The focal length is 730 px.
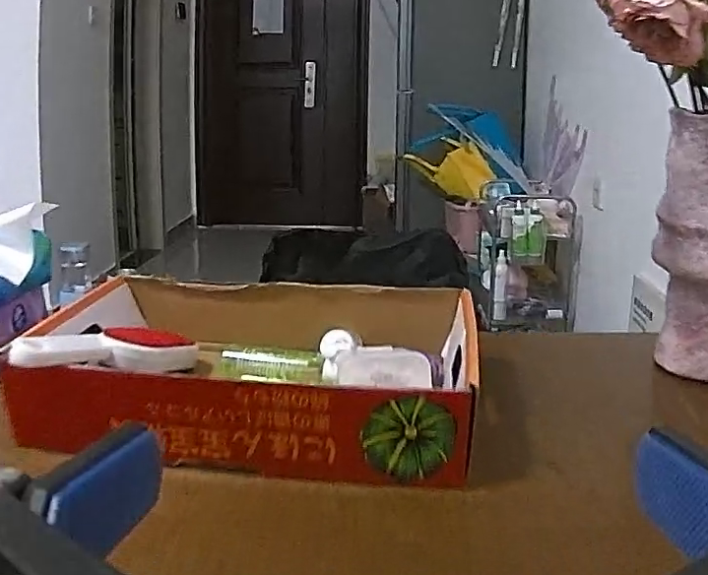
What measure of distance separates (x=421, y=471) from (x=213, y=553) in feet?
0.481

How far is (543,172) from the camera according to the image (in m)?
2.720

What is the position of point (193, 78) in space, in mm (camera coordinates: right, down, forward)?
(-1135, -1449, 4905)

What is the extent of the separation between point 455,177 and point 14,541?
2.814 metres

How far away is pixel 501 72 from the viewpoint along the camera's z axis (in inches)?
123.27

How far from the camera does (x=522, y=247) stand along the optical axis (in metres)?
2.110

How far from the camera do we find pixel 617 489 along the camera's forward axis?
45.8 centimetres

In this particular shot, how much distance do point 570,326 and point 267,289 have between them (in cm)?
173.7

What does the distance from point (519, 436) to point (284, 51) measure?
4.684m

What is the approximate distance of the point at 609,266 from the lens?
6.185ft

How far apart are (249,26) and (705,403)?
186.86 inches

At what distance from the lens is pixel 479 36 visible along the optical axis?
3.091 m

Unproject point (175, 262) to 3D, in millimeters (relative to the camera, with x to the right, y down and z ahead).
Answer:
(-1030, -140, 4156)

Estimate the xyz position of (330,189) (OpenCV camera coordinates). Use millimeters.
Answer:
(-167, -682, 5100)

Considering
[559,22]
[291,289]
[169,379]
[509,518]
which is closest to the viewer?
[509,518]

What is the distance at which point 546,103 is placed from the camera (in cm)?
270.8

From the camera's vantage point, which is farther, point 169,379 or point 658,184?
point 658,184

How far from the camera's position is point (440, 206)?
126.51 inches

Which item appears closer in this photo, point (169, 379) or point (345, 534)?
point (345, 534)

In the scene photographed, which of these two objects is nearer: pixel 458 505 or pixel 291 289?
pixel 458 505

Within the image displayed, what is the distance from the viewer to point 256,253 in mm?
4328

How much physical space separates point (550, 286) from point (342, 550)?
1.965 meters

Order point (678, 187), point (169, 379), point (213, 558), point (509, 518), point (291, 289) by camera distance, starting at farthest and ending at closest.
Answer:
point (291, 289) → point (678, 187) → point (169, 379) → point (509, 518) → point (213, 558)
